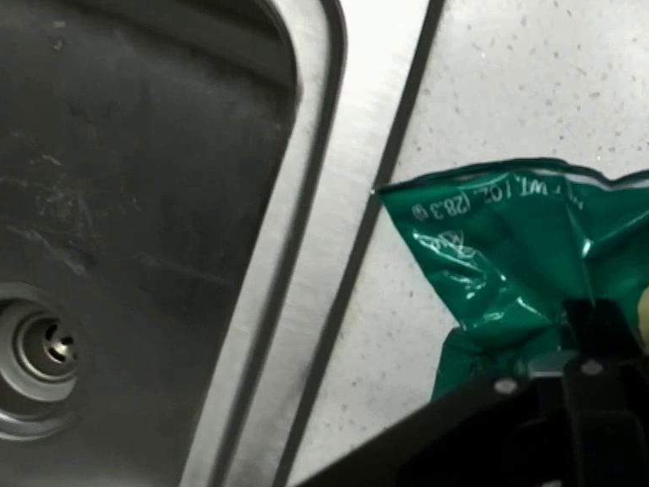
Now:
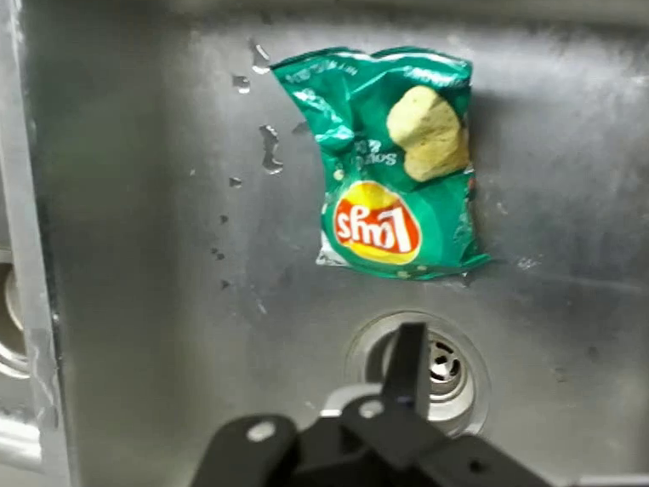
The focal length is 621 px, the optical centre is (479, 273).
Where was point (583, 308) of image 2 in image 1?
[196, 316]
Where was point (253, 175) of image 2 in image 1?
out of view
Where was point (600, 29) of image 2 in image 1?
[256, 72]
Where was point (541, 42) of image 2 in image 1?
[202, 66]
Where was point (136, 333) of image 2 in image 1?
out of view
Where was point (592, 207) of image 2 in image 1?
[221, 225]
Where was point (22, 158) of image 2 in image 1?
out of view
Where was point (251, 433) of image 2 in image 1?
on the gripper
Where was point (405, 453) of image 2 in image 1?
on the gripper
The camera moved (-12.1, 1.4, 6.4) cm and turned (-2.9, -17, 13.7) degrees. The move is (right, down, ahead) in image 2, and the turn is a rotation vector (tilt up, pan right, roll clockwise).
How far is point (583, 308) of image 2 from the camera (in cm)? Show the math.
In image 1: (196, 316)
Lens distortion: small
Without the rotation = (196, 316) rotated by (2.9, 17, -13.7) degrees = (409, 322)
Parallax in x = 409 - 583 = -174 px
Pixels from centre = 409 - 479 = -70 px
Depth = (focal length × move right - pixels from centre × move ahead) / parallax = (621 × (-12.1) - (-70) × 6.4) / (-174) = (-7514.1 - (-448)) / (-174) = -7066.1 / (-174) = 40.6 cm
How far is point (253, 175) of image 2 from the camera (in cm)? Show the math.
In image 1: out of view, so can't triangulate
Estimated depth ≈ 44.1 cm
